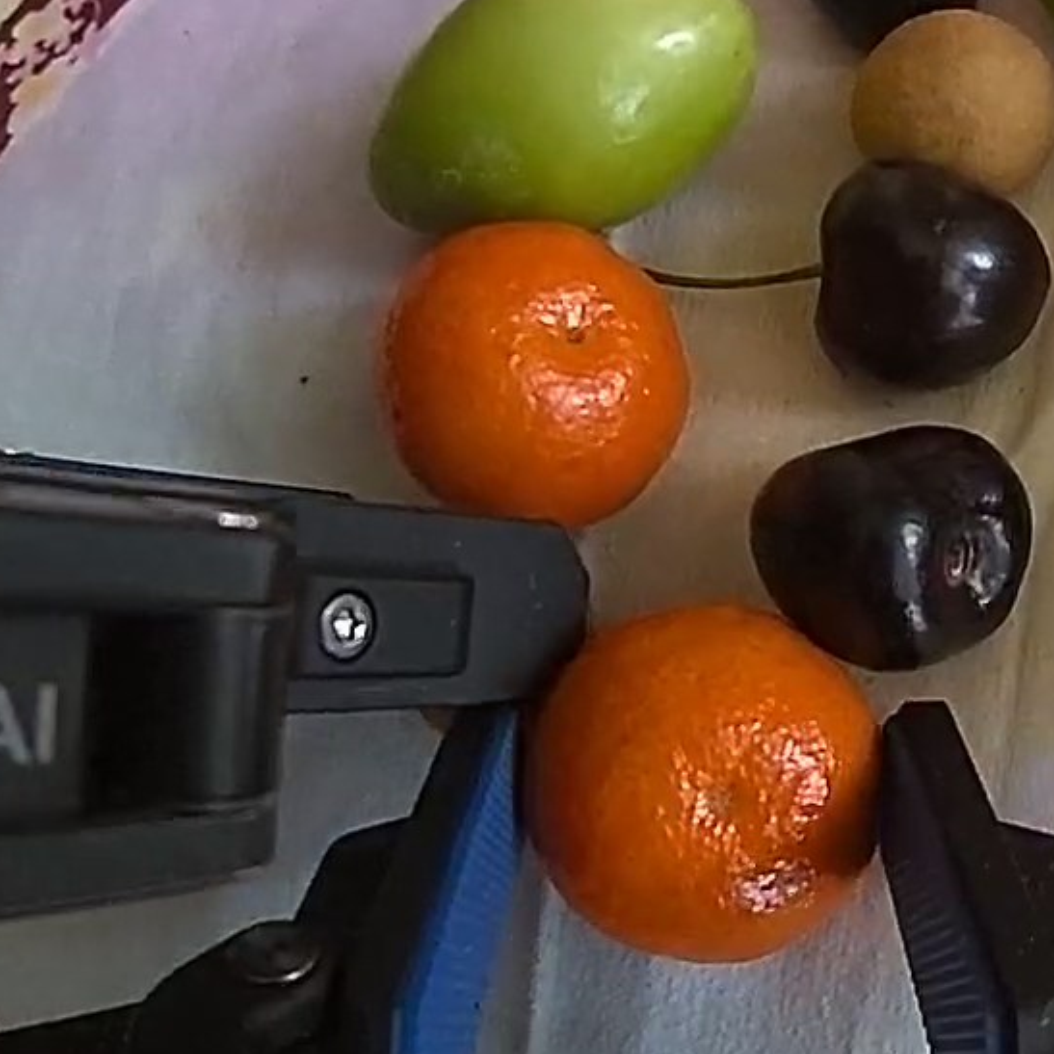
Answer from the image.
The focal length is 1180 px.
**Give your best guess for how wide the dark cherry near (929,272) is. Report lengths in inches.**
1.1

**Distance between the tangerine near (704,760) and the dark cherry near (929,272) please
Report lengths in inches.**
2.4

**Which is the closer of the two, the tangerine near (704,760) or the dark cherry near (929,272)?**
tangerine

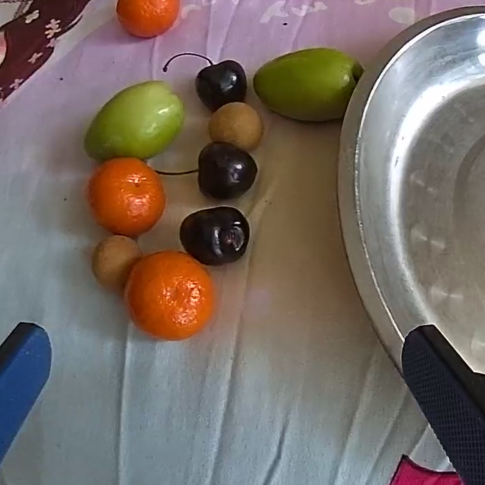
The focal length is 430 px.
**Give your best guess for how wide the tangerine near (171,289) is. Report lengths in inches.**
1.5

**Distance between the tangerine near (171,289) and the dark cherry near (216,233) please
Report lengths in inches.**
1.2

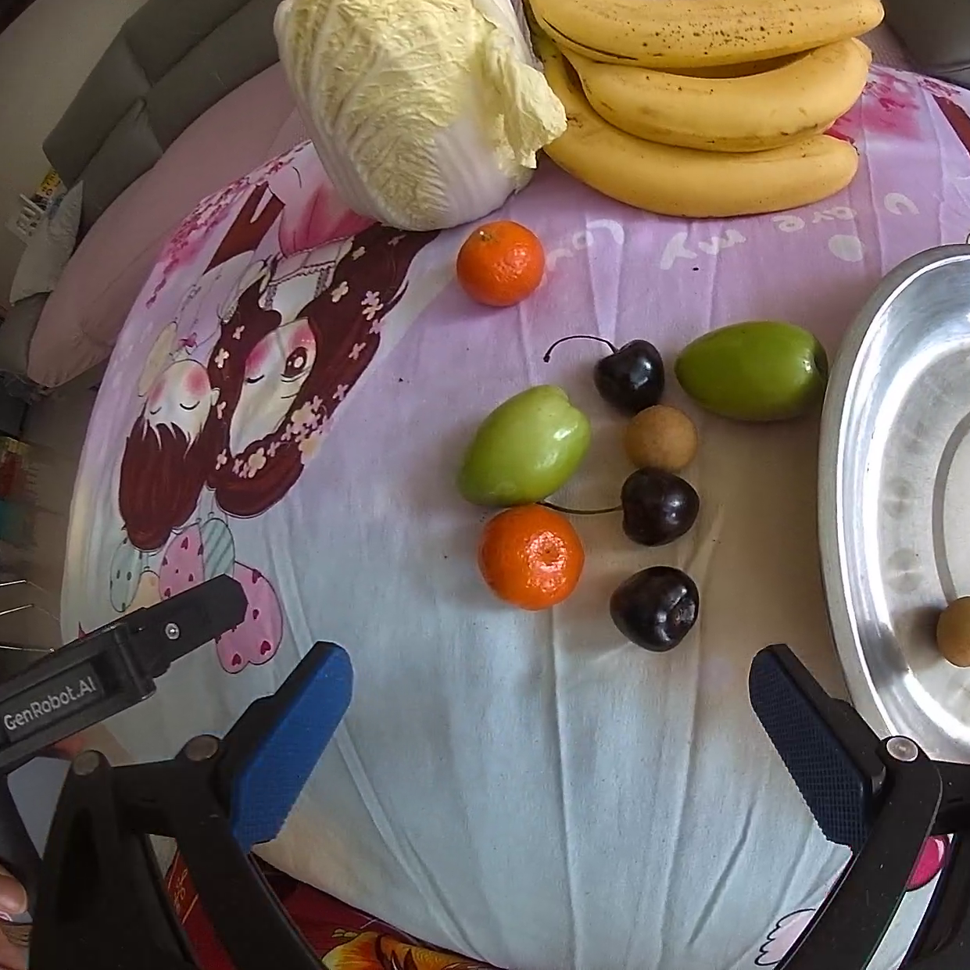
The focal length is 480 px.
**Distance between the dark cherry near (656,601) and the tangerine near (531,555) please
Report lengths in inches.**
1.8

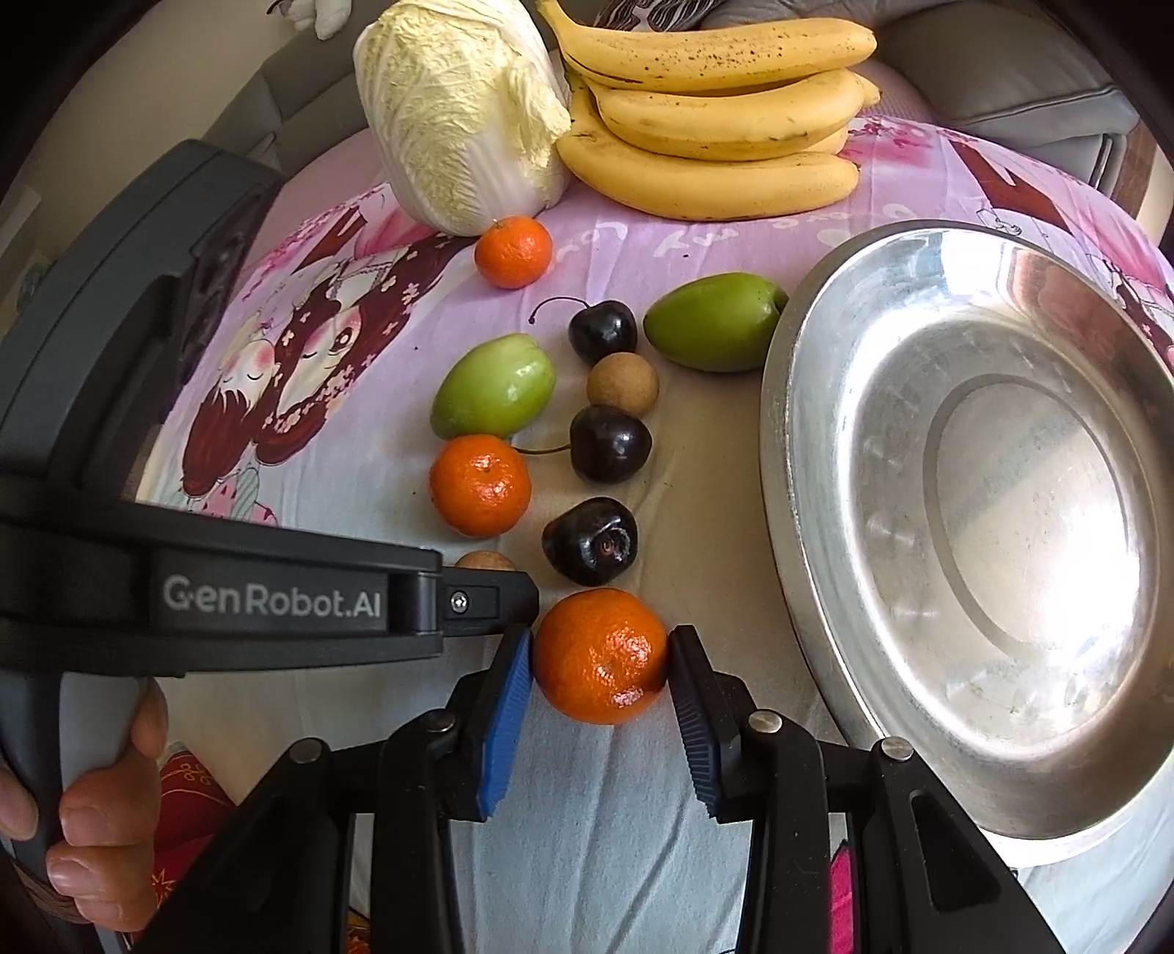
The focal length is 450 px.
**Distance between the steel bowl near (968,419) and the dark cherry near (588,544) please
Report lengths in inches.**
6.0

